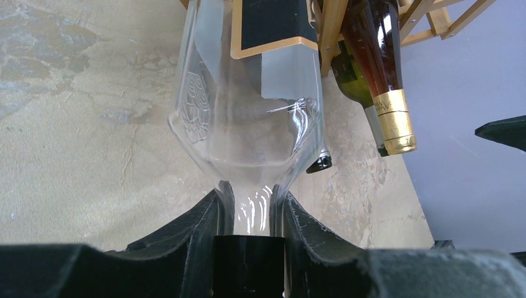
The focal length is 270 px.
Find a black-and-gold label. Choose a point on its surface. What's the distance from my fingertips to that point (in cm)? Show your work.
Where the fingertips would meet: pixel (253, 194), depth ≈ 14.8 cm
Black-and-gold label: pixel (273, 23), depth ≈ 11.3 cm
Ahead = object depth − fingertip depth = 11.3 − 14.8 = -3.5 cm
Right of the fingertips ≈ 1.0 cm
Down from the fingertips ≈ -7.8 cm
Distance = √(ahead² + right² + down²) = √((-3.5)² + 1.0² + (-7.8)²) = 8.6 cm
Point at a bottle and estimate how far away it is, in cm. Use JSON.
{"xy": [369, 26], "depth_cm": 26.2}
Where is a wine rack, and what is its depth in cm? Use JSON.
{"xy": [446, 28], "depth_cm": 39.9}
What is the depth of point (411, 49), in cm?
54.1
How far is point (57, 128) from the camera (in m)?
0.212
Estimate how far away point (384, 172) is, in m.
0.491
